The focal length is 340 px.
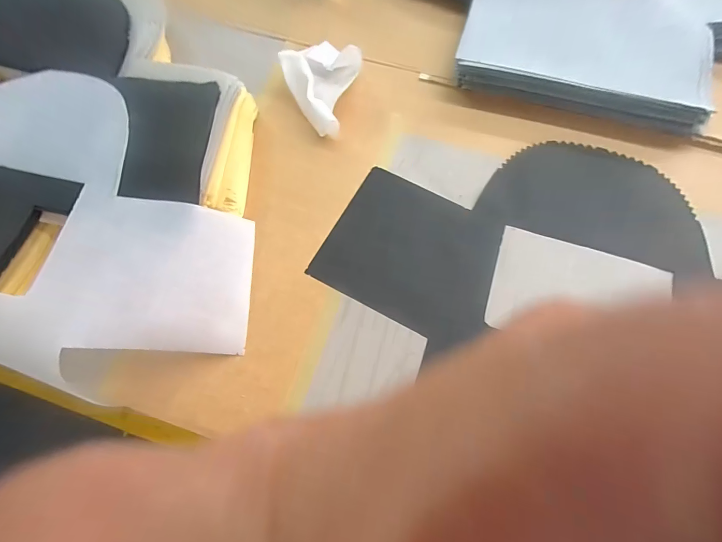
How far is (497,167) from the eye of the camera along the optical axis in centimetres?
38.5

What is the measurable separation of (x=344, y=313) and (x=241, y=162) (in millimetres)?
204

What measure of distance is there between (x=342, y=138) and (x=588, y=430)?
1.390 feet

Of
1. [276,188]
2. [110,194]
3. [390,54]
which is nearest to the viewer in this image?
[110,194]

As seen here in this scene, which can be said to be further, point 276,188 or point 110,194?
point 276,188

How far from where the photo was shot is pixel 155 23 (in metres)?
0.403

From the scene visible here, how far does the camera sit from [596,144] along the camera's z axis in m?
0.390

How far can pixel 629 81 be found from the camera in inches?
14.67

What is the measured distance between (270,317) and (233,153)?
0.187 m

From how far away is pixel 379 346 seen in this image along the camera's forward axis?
0.328m

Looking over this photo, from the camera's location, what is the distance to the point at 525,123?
400 millimetres

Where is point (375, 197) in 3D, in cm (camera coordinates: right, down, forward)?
(1.6, -8.2, 38.0)

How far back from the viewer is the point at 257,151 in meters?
0.400

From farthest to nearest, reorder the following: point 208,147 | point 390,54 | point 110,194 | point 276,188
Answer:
point 390,54
point 276,188
point 208,147
point 110,194

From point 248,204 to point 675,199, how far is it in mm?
464

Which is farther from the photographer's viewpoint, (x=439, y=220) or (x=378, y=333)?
(x=439, y=220)

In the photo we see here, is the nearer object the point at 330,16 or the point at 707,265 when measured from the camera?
the point at 707,265

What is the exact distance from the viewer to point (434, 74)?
42.6 centimetres

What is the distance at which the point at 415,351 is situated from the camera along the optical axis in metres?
0.327

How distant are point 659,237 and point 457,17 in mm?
359

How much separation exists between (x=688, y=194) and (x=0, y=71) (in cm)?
83.9

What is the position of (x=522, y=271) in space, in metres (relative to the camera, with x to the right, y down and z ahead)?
(0.166, 0.000, 0.351)

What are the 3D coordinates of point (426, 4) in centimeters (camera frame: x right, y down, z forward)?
(8.6, -35.3, 45.4)
